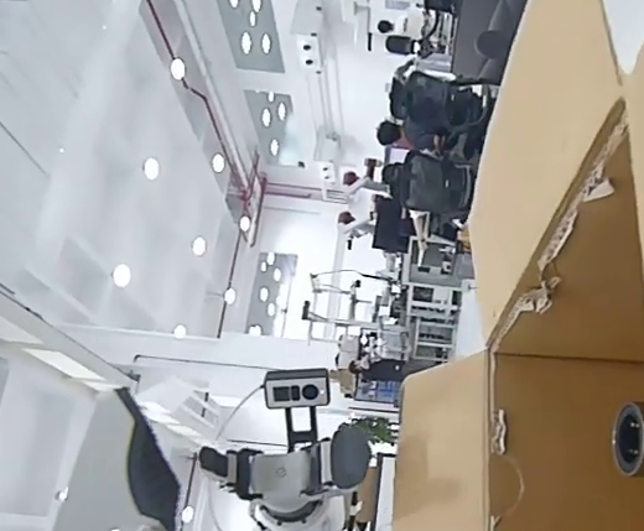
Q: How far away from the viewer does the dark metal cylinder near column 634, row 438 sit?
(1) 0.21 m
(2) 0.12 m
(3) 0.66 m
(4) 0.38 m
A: (4) 0.38 m
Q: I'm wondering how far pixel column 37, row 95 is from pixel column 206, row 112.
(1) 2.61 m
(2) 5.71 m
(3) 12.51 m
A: (1) 2.61 m
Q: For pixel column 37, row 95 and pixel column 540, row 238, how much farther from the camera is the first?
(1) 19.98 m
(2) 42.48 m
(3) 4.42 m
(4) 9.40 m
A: (3) 4.42 m
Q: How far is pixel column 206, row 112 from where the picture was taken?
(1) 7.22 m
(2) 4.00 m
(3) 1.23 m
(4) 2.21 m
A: (1) 7.22 m
